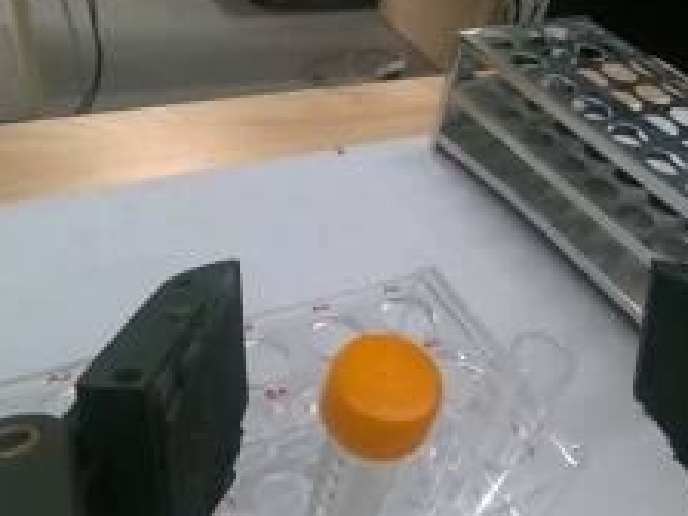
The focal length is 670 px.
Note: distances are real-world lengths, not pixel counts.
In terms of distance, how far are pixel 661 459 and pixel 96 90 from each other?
5.489 feet

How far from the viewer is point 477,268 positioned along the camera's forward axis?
332 mm

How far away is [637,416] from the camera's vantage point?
0.902 ft

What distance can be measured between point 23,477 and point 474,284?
276 mm

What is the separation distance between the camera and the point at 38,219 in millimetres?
312

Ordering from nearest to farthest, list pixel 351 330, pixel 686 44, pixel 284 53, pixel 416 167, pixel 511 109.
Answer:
pixel 351 330
pixel 511 109
pixel 416 167
pixel 686 44
pixel 284 53

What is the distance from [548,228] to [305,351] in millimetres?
197

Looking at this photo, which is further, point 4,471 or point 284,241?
point 284,241

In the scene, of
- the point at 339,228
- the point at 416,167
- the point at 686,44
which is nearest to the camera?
the point at 339,228

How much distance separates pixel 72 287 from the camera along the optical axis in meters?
0.28

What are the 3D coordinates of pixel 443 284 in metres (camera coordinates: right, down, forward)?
(0.032, 0.008, 0.209)

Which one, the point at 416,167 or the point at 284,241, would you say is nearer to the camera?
the point at 284,241

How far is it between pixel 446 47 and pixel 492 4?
0.26 metres

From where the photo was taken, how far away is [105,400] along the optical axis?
2.80 inches

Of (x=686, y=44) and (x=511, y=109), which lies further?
(x=686, y=44)

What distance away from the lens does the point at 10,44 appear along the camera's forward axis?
186.8 centimetres

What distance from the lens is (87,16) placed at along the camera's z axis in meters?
2.00

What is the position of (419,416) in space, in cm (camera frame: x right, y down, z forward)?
(1.3, 2.7, 11.2)

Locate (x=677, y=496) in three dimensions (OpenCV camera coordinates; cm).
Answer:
(12.9, 9.2, 24.7)

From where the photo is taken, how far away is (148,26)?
206.4cm

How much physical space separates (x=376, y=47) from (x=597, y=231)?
1981mm

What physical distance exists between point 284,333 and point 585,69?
0.25 meters

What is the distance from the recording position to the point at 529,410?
0.536ft
